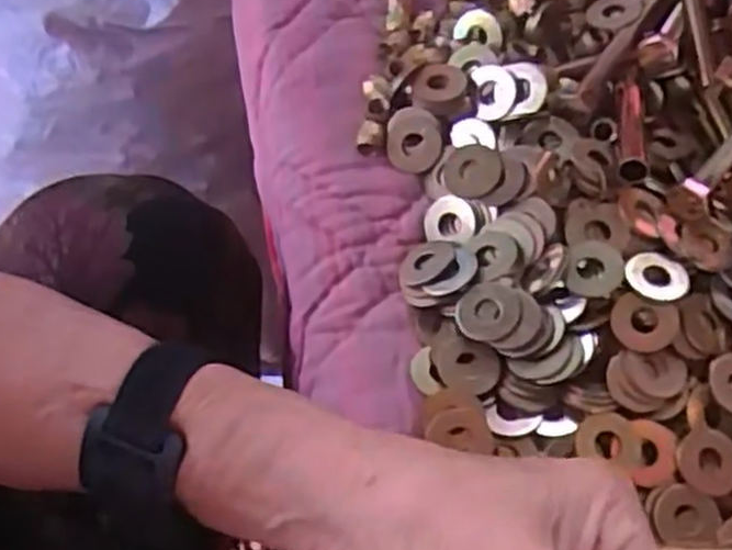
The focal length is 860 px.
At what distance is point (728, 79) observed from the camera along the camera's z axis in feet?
1.217

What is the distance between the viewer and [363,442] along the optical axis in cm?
25.8

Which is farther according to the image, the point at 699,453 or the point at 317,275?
the point at 317,275

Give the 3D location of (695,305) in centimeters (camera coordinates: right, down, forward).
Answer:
(13.0, 1.2, 34.5)

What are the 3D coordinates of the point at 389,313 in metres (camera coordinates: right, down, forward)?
(0.009, 0.016, 0.355)

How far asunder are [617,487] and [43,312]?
0.653 feet

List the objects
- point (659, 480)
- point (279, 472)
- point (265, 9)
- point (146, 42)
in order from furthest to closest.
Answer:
point (146, 42)
point (265, 9)
point (659, 480)
point (279, 472)

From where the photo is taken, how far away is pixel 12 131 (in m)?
0.683

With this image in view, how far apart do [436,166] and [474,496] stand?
0.181 meters

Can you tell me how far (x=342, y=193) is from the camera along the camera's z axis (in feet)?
1.243

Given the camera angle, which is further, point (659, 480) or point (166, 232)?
point (166, 232)

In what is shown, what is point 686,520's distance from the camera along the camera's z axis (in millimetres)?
322

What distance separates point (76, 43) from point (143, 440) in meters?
0.461

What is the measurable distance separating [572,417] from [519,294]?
2.03 inches

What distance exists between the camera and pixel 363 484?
246mm

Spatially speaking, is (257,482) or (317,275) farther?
(317,275)

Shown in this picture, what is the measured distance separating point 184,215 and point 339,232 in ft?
0.231

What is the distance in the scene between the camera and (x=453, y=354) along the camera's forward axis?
1.123 ft

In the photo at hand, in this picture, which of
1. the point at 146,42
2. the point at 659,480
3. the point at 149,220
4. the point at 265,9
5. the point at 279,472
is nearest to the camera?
the point at 279,472

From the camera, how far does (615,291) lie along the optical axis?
34.0 centimetres

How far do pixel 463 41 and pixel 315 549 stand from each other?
0.811ft

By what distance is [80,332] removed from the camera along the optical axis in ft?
0.963

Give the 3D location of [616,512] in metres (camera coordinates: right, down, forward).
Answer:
(0.071, 0.068, 0.246)
